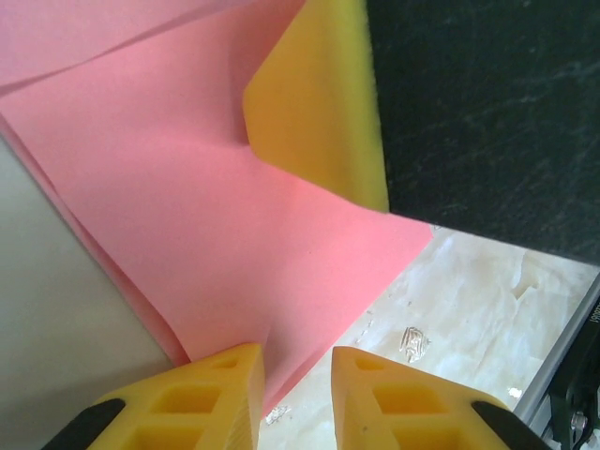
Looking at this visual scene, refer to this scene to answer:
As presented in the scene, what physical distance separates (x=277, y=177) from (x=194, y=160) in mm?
22

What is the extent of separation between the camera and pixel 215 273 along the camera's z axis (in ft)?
0.283

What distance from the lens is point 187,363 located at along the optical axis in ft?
0.277

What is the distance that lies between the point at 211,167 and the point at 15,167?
0.036 meters

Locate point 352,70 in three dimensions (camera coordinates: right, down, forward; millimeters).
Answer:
(7, -20, 47)

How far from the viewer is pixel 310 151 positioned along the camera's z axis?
0.199ft

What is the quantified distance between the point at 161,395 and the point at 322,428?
0.065 meters

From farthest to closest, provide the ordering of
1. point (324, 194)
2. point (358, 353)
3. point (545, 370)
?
point (545, 370) → point (324, 194) → point (358, 353)

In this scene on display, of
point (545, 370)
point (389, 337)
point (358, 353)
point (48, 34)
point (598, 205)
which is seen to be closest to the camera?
point (598, 205)

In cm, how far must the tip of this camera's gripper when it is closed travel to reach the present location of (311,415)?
2.8

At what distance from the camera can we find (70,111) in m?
0.065

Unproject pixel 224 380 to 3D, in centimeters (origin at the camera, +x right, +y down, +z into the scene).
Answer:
(-1.3, 2.9, 7.1)

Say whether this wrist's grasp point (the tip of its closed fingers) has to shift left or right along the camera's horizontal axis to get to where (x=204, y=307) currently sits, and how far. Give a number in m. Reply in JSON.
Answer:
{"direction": "left", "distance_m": 0.022}

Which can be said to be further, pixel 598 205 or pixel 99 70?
pixel 99 70

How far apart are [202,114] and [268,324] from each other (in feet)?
0.179

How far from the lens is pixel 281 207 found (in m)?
0.096

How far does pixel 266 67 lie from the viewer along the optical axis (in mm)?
67

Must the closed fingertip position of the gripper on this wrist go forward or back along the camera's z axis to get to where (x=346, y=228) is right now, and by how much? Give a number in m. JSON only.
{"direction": "forward", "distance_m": 0.018}

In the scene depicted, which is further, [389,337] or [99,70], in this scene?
[389,337]

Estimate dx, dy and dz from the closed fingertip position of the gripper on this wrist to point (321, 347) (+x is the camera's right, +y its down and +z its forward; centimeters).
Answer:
(0.7, 0.1, 1.6)

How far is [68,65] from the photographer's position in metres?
0.064

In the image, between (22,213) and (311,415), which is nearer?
(22,213)

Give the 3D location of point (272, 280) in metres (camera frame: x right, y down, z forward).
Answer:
(-0.006, 0.014, 0.097)

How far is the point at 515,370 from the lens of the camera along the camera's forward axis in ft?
0.677

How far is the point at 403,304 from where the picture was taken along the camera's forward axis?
133 mm

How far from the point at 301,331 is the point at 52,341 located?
6.0 centimetres
